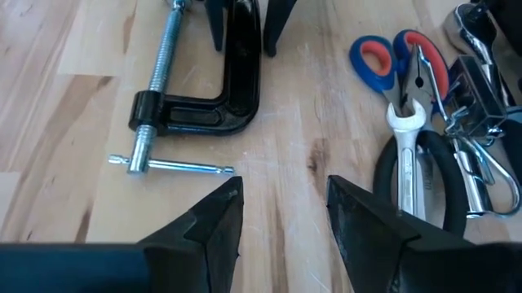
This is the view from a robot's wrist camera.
- Tell me which way, left or right, the TCP should go for the wrench at <404, 155>. Answer in JSON.
- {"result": "right"}
- How far forward is the wrench at <404, 155>, measured from the fingertips along where the gripper points? Measure in centimeters. Answer in JSON.
- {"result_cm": 6.8}
